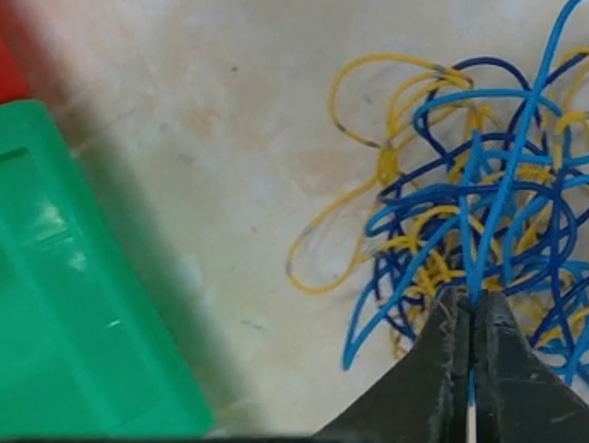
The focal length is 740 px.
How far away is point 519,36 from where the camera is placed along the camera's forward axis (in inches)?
7.84

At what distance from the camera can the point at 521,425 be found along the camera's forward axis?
0.078 meters

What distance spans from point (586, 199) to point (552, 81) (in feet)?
0.112

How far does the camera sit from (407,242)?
20.6 cm

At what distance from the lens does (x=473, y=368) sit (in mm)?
101

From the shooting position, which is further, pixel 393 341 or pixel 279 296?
pixel 279 296

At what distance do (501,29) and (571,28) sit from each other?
2.0 centimetres

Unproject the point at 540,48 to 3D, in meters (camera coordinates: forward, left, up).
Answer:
(0.197, -0.068, 0.048)

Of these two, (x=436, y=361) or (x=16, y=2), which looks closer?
(x=436, y=361)

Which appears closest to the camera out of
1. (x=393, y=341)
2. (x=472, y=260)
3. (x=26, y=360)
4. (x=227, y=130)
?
(x=472, y=260)

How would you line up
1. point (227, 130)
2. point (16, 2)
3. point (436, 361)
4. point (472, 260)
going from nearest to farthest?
1. point (436, 361)
2. point (472, 260)
3. point (227, 130)
4. point (16, 2)

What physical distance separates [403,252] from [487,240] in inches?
1.22

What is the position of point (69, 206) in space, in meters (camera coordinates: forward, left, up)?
(0.253, 0.068, 0.005)

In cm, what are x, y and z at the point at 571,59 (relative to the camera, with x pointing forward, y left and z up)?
(19.0, -7.4, 4.4)

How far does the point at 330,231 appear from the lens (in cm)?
24.3

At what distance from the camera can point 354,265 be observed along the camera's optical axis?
24.0 cm

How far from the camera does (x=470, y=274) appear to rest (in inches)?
7.26

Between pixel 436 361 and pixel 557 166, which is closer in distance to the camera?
pixel 436 361

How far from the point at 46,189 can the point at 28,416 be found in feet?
0.389

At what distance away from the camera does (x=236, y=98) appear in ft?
0.829

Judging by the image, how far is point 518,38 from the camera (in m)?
0.200

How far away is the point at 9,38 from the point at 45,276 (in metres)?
0.101

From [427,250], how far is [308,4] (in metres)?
0.089
